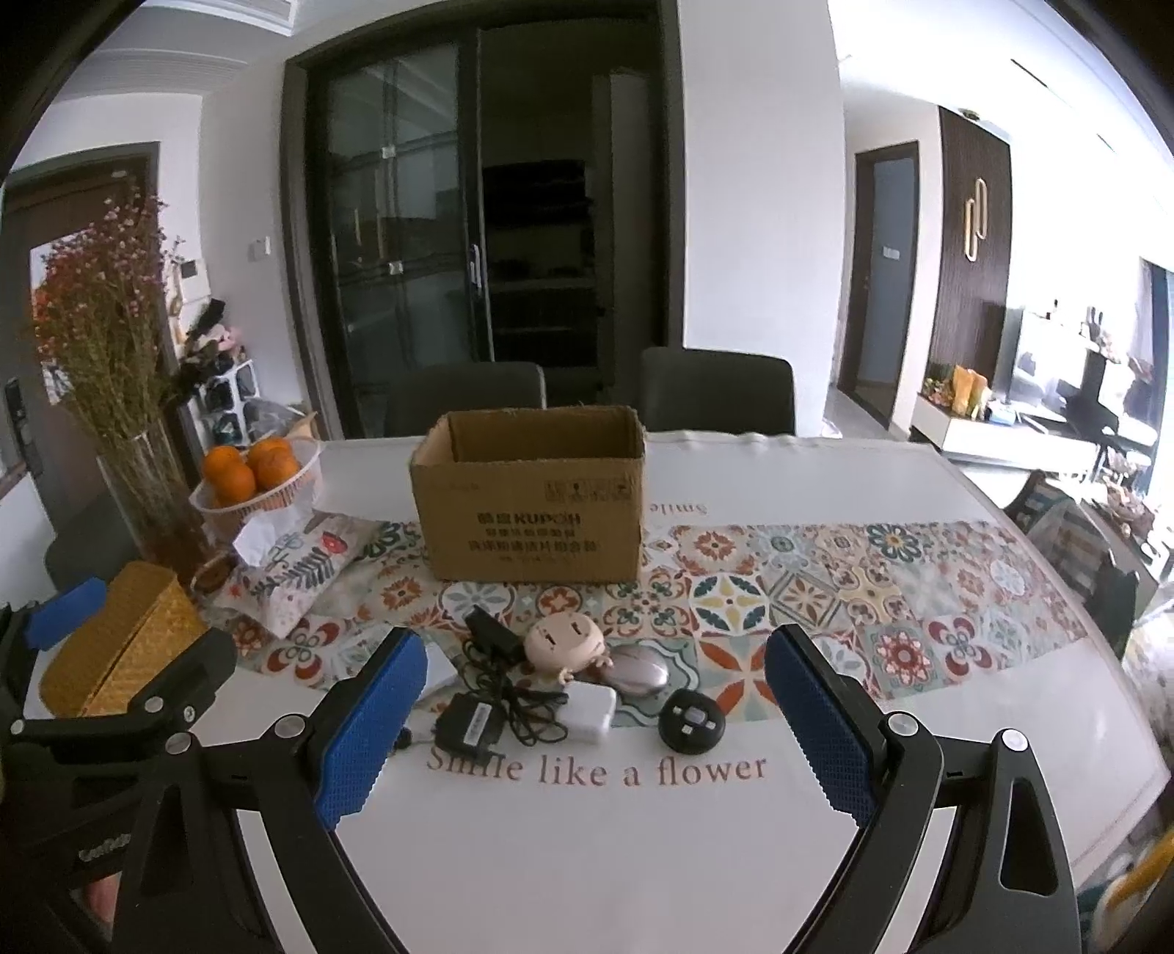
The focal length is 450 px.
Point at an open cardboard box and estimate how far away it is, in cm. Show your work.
Position in the image: (530, 497)
Edge pixels: (412, 494), (643, 494)
Size in pixels = 643 - 412 = 231 px
Physical size ≈ 22.9 cm
Depth = focal length × physical size / size in pixels = 450 × 22.9 / 231 = 44.6 cm
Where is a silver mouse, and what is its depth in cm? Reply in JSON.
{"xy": [640, 670], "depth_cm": 36.4}
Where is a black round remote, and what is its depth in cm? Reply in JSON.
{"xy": [690, 720], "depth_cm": 31.9}
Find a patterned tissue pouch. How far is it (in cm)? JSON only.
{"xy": [294, 577], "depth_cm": 42.9}
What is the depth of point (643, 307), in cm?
166.7
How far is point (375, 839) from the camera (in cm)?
24.6
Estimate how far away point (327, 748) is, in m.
0.064
